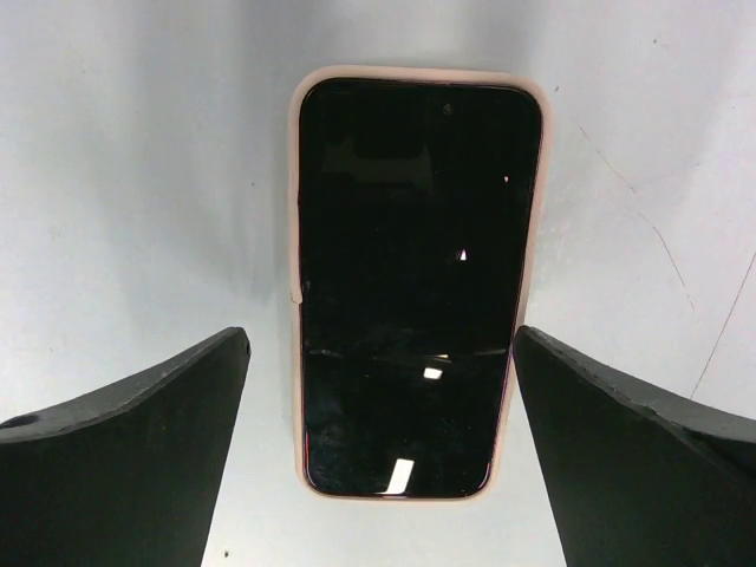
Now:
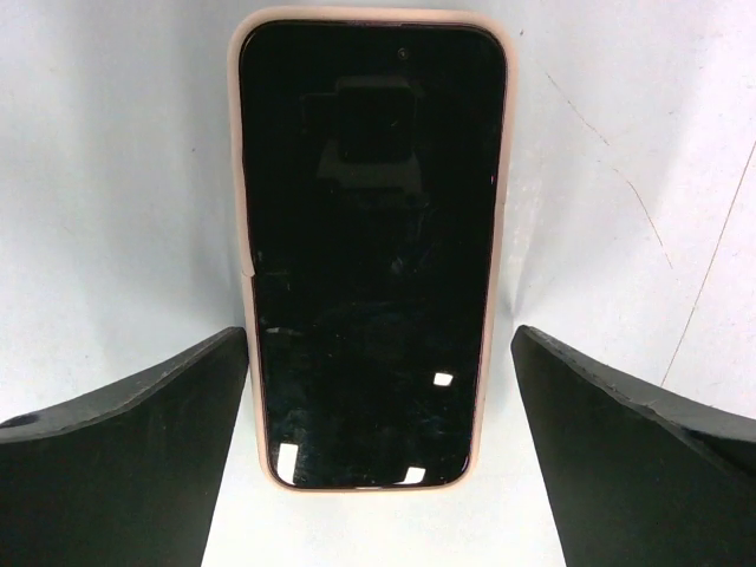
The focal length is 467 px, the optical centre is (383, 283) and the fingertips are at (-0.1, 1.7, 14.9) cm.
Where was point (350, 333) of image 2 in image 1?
[386, 356]
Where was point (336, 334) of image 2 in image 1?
[373, 357]
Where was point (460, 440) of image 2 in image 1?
[481, 456]
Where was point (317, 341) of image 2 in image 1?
[355, 363]
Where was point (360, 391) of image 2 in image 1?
[392, 409]
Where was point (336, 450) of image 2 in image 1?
[366, 461]
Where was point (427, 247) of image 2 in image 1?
[459, 281]
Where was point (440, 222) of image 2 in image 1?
[472, 259]
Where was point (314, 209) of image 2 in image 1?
[358, 243]
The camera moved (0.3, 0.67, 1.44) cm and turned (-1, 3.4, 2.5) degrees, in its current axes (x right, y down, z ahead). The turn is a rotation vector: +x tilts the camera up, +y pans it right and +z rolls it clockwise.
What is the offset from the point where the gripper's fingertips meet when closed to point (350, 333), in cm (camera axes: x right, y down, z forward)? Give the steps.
In image 1: (386, 356)
Lens distortion: small
Without the rotation = (386, 356) rotated by (1, -3.4, -2.5) degrees = (361, 348)
Parallax in y = 348 - 333 = 15 px
Pixels from centre = 348 - 283 = 65 px
Depth = (focal length × move down - pixels from centre × move ahead) / parallax = (467 × 0.67 - 65 × 1.44) / 15 = (312.89 - 93.6) / 15 = 219.29 / 15 = 14.6 cm
Right of the camera = (x - centre x) × depth / focal length = (350 - 383) × 14.6 / 467 = -1.0 cm
Down from the camera = (y - centre y) × depth / focal length = (333 - 283) × 14.6 / 467 = 1.6 cm
Offset = (right, down, depth) - fingertips = (-1.0, 1.6, 14.6) - (-0.1, 1.7, 14.9) = (-0.9, -0.1, -0.3) cm
Is that point where the fingertips would close? yes
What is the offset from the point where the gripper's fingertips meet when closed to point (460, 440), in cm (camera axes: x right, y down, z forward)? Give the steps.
In image 1: (481, 456)
Lens distortion: small
Without the rotation = (481, 456) rotated by (1, -3.4, -2.5) degrees = (459, 441)
Parallax in x = 459 - 460 = -1 px, too small to triangulate
Estimated depth ≈ 16.4 cm
Right of the camera = (x - centre x) × depth / focal length = (460 - 383) × 16.4 / 467 = 2.7 cm
Down from the camera = (y - centre y) × depth / focal length = (440 - 283) × 16.4 / 467 = 5.5 cm
Offset = (right, down, depth) - fingertips = (2.7, 5.5, 16.4) - (-0.1, 1.7, 14.9) = (2.8, 3.8, 1.5) cm
Is that point where the fingertips would close? no
